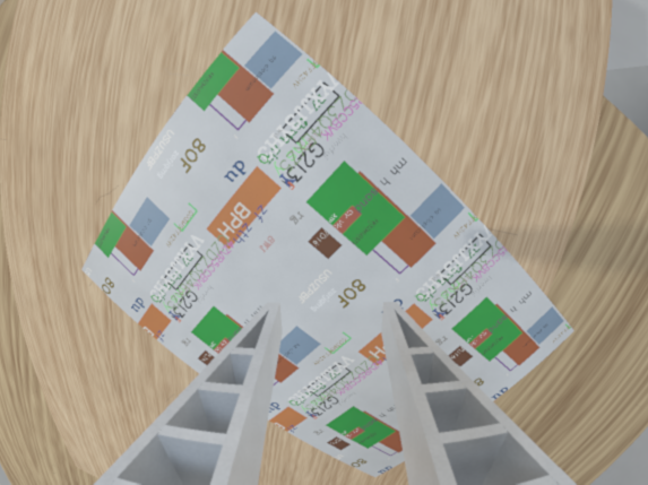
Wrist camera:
### If the end effector should aim straight at the surface at (139, 58), what in-plane move is needed? (in cm) Answer in a sentence.
For a straight-on approach to the surface at (139, 58), shift the end effector 11.3 cm left and 10.5 cm up.

### If the hand keeps moving straight where it points, how far until the fingertips are level with the sheet of paper at (316, 243)? (in cm) Answer in a sentence.
In the gripper's forward direction, the gap from the tips to the sheet of paper at (316, 243) measures 8.7 cm.

### Please estimate the fingertips' distance from the surface at (517, 1). (in cm) Answer in a sentence.
The surface at (517, 1) is located 19.3 cm from the end effector's fingertips.

